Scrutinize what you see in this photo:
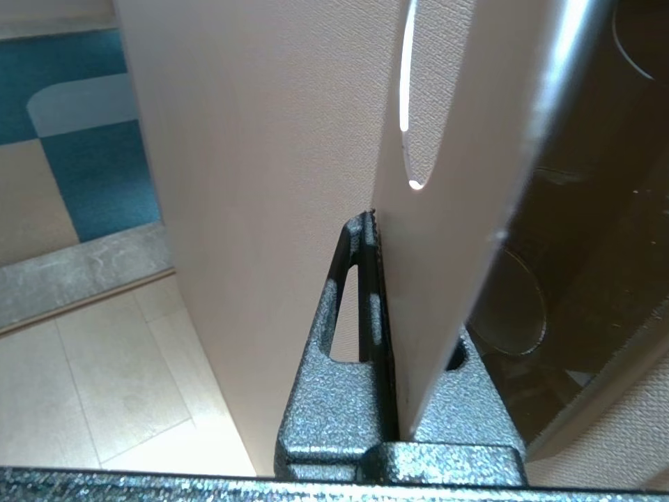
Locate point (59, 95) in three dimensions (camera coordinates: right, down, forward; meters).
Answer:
(-1.180, -0.664, 1.916)

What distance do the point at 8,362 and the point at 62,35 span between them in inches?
77.09

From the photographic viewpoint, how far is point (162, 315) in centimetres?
119.0

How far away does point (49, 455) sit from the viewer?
92.4 cm

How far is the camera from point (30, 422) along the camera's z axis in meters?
0.967

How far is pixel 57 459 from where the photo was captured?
91.8 centimetres

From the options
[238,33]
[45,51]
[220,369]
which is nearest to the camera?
[238,33]

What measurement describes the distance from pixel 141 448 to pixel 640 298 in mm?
1051

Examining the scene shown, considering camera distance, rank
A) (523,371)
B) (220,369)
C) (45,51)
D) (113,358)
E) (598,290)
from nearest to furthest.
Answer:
(598,290) → (523,371) → (220,369) → (113,358) → (45,51)

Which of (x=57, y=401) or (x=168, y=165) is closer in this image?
(x=168, y=165)

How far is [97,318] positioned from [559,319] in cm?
125.3

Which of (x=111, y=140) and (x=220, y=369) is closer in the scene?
(x=220, y=369)

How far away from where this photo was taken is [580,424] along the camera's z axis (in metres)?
0.142

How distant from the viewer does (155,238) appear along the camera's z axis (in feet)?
4.509

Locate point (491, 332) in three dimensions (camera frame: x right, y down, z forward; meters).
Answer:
(0.053, 0.028, 0.151)

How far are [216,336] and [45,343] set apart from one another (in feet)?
1.813

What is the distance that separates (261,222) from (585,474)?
0.295m

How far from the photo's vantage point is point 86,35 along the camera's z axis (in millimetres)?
2318

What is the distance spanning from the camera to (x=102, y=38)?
231.1 centimetres

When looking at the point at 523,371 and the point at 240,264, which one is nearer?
the point at 523,371

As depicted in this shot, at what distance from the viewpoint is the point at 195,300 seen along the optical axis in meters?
0.992

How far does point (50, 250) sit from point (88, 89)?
1.002 metres

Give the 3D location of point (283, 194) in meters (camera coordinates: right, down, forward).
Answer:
(-0.036, -0.040, 0.318)
